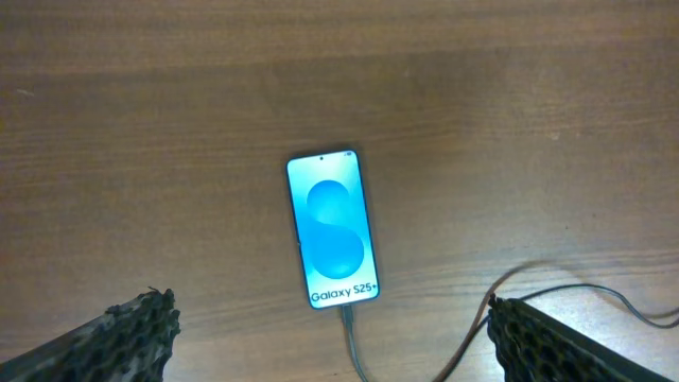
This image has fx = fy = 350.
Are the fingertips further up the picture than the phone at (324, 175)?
No.
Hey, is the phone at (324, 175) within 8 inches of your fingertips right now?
No.
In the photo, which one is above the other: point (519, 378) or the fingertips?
The fingertips.
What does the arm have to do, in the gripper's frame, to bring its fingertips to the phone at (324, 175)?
0.6 inches to the left, 2.7 inches down, 10.0 inches forward.
